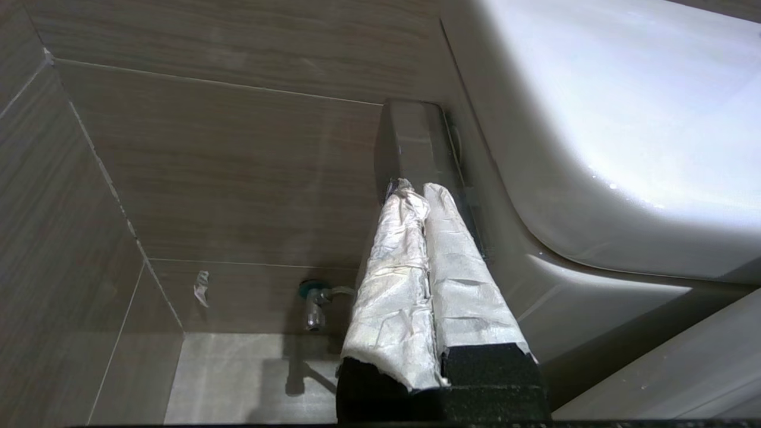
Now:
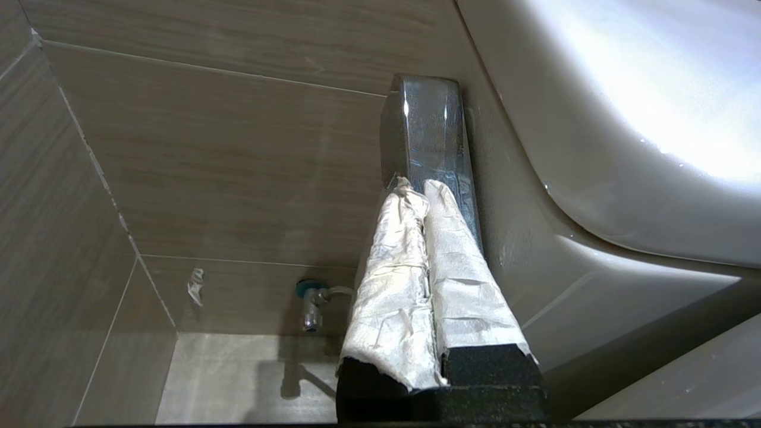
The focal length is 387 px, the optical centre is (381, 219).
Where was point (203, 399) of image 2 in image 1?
[210, 397]
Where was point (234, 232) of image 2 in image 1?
[238, 236]
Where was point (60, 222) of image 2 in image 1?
[72, 229]
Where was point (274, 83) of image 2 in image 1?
[276, 94]
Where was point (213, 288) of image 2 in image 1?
[219, 289]
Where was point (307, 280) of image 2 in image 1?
[310, 281]
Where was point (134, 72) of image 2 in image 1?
[141, 87]
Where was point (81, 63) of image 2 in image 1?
[91, 80]
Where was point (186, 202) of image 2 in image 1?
[192, 208]
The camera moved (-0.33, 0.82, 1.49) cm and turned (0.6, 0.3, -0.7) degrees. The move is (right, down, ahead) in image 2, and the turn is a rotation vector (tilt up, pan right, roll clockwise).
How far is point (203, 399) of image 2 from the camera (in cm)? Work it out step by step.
Same point in image 1: (210, 397)
Lens distortion: small
Corrected for the turn = (210, 397) rotated by (-0.6, -0.3, 0.7) degrees = (205, 400)
Shift in x = 205 - 203 = 2 px, too small to triangulate
Estimated depth ~ 70.0 cm
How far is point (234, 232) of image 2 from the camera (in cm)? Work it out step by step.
Same point in image 1: (238, 236)
Lens distortion: small
Corrected for the turn = (238, 236) rotated by (-0.6, -0.3, 0.7) degrees = (235, 238)
Shift in y = 238 - 232 = 6 px, too small to triangulate
Estimated depth ~ 51.7 cm
